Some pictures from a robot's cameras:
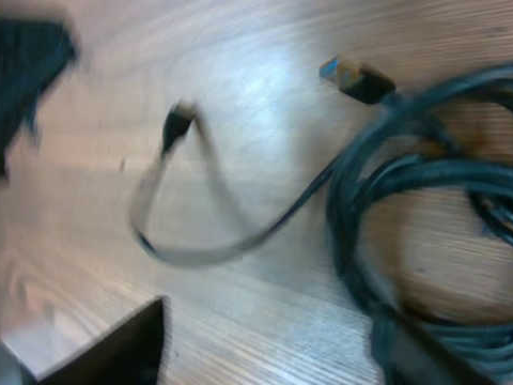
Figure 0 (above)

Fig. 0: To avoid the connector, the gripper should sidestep left.
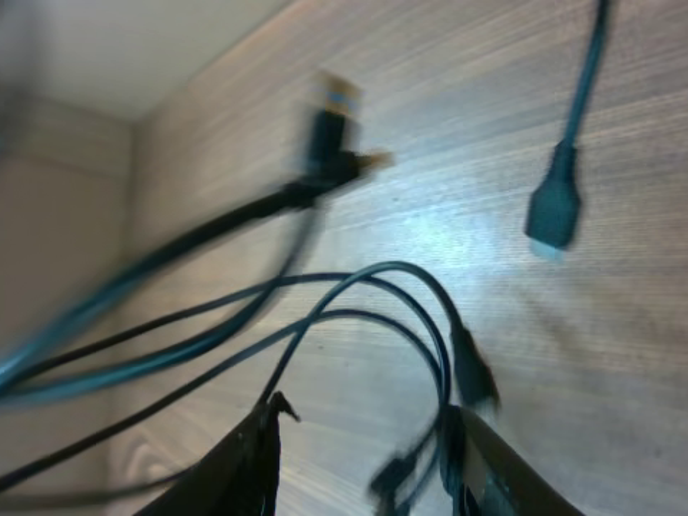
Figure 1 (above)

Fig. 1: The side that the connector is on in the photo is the right.
